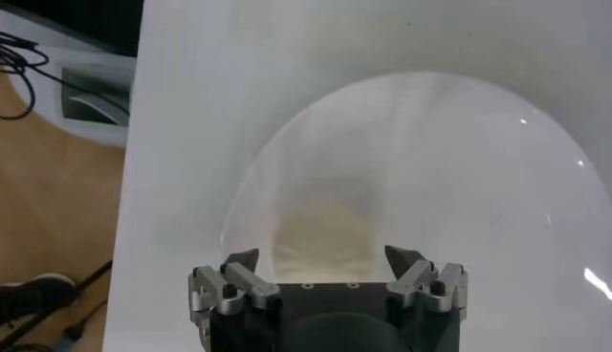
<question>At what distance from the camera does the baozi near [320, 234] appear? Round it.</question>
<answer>26 cm</answer>
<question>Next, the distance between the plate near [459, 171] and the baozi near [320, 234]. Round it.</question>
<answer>12 cm</answer>
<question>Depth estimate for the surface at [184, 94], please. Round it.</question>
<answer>26 cm</answer>
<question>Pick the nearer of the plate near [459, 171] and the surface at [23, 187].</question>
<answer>the plate near [459, 171]</answer>
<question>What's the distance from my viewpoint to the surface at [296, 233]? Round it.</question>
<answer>26 cm</answer>
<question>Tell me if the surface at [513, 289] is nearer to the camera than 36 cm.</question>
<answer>yes</answer>
